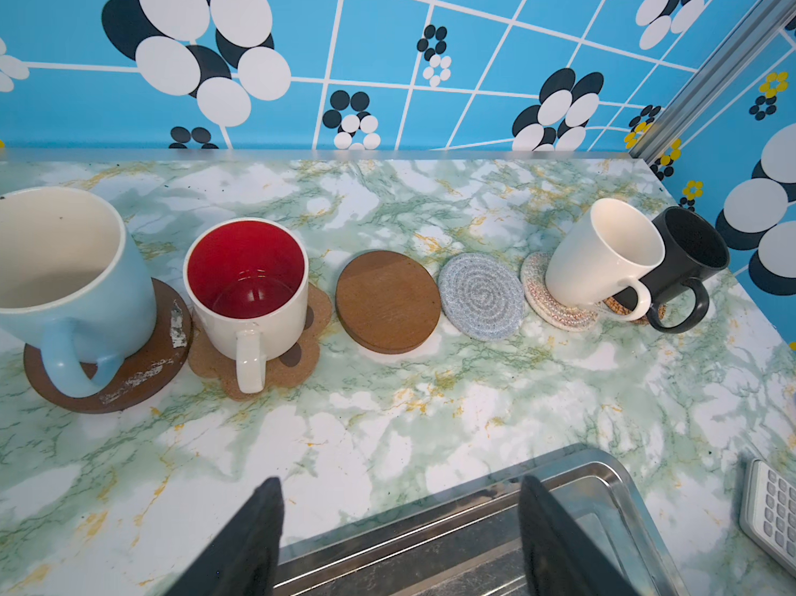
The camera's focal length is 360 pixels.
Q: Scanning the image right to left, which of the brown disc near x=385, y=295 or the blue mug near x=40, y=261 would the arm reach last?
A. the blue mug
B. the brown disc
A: A.
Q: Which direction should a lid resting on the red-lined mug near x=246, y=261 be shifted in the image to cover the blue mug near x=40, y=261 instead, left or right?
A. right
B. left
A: B.
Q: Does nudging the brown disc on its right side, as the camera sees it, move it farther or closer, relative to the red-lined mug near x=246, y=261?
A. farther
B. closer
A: B.
